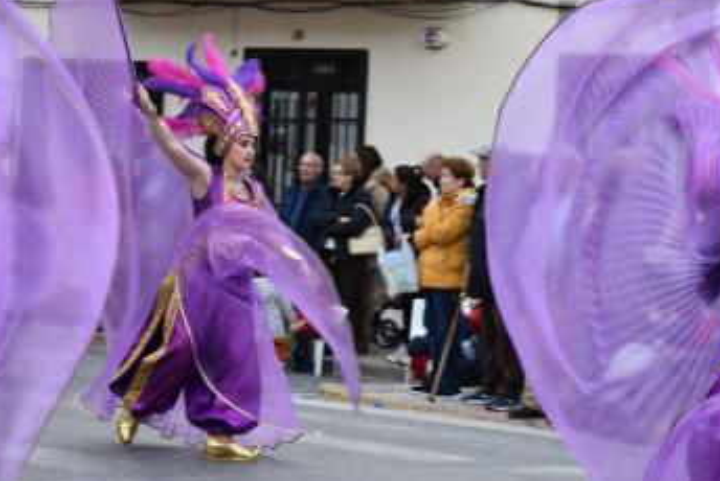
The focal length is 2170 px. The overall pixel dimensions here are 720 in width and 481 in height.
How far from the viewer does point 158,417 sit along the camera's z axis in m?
10.5

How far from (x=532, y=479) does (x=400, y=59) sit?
1117cm

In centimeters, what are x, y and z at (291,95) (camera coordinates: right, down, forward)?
(-70, -149, 2233)

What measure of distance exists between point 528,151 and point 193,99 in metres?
4.23

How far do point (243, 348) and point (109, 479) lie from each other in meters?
1.12

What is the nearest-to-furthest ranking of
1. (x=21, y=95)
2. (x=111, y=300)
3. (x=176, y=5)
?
(x=21, y=95)
(x=111, y=300)
(x=176, y=5)

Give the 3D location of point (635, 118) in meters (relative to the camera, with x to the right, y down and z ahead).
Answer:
(0.80, -0.36, 6.34)

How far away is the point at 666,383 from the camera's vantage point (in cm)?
652

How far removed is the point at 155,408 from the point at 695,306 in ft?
14.5

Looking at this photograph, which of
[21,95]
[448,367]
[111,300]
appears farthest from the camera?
[448,367]

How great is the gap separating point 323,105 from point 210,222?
39.1 ft

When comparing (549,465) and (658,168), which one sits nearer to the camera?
(658,168)

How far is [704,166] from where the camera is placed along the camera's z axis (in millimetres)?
6313

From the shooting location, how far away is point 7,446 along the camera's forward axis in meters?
6.06

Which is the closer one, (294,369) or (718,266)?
(718,266)

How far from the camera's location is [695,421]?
627cm

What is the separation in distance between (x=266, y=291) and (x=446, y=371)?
4.99 ft

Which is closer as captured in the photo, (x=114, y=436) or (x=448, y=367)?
(x=114, y=436)

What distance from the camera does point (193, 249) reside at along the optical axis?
10368 millimetres

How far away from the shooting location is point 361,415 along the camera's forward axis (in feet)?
44.2

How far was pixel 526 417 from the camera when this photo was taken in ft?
44.3

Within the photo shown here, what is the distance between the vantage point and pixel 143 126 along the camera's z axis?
413 inches

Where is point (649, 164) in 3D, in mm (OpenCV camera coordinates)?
(856, -226, 6398)
